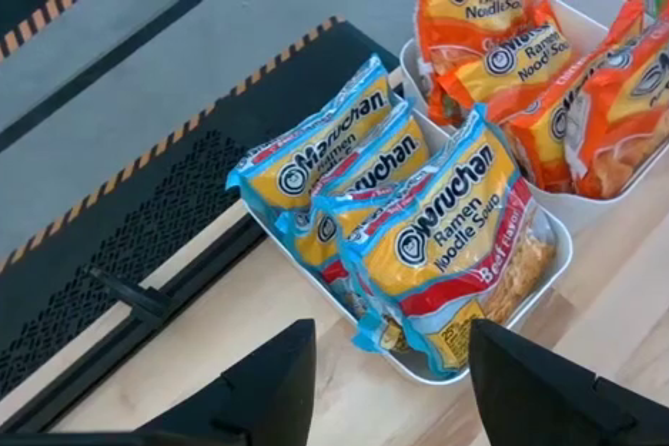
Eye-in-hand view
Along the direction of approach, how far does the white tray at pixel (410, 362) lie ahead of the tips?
15.2 centimetres
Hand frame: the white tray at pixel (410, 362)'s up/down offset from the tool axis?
down: 10.2 centimetres
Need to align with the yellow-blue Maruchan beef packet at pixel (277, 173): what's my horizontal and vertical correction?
left: 5.7 centimetres, up: 0.7 centimetres
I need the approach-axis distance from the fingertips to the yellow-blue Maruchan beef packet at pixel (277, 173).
20.4 centimetres
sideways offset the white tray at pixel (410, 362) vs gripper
right: 2.7 centimetres
